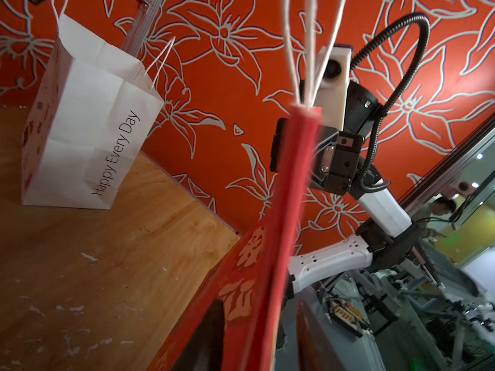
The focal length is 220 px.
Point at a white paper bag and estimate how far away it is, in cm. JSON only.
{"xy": [99, 102], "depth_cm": 36.4}
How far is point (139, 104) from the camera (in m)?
0.404
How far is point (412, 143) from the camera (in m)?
0.674
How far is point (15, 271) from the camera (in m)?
0.316
